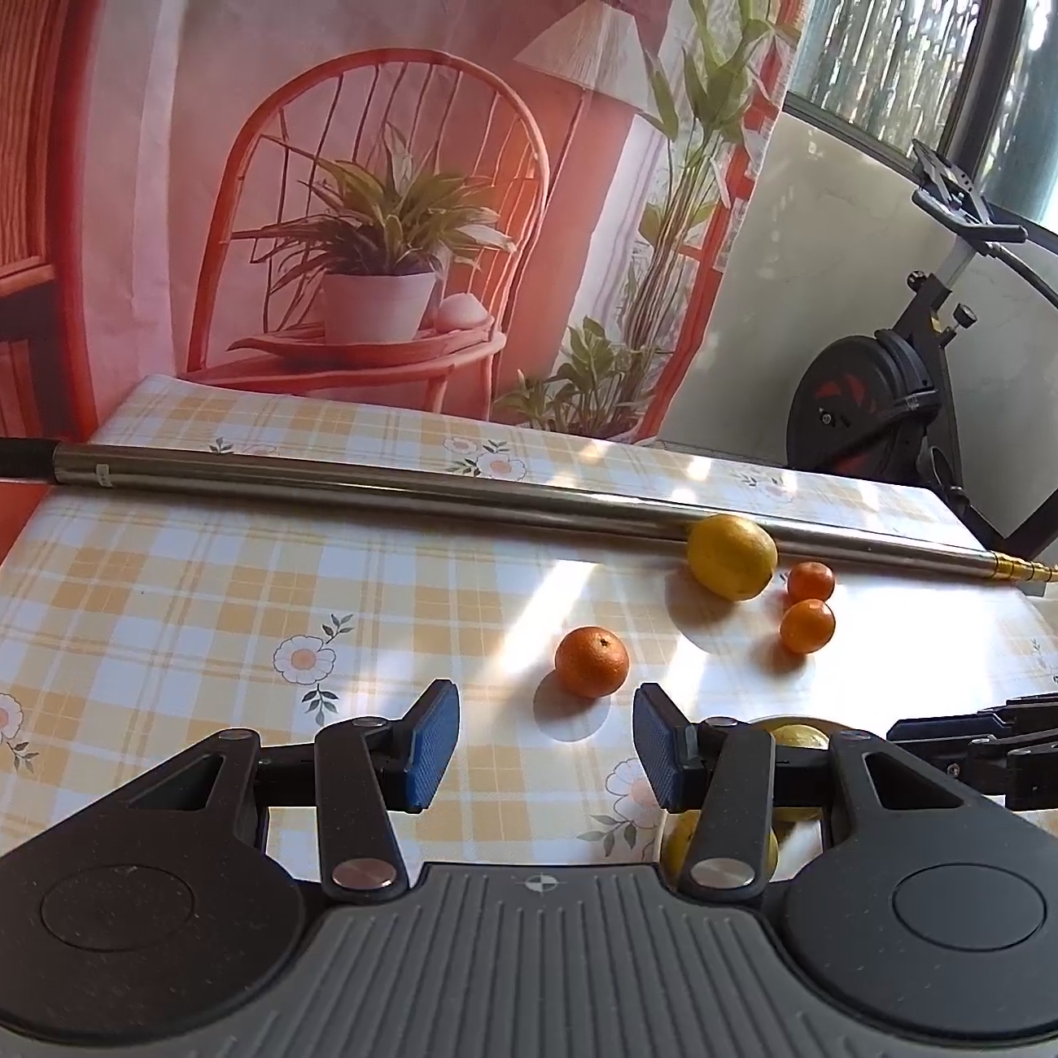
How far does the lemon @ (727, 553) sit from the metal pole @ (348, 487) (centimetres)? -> 24.2 centimetres
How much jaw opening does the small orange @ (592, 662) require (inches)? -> 1.5 inches
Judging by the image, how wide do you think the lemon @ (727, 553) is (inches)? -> 2.4 inches
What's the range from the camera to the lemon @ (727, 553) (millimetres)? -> 377 millimetres
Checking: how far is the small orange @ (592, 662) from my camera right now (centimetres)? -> 29.6 centimetres
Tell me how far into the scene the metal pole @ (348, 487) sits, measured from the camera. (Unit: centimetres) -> 36.5 centimetres
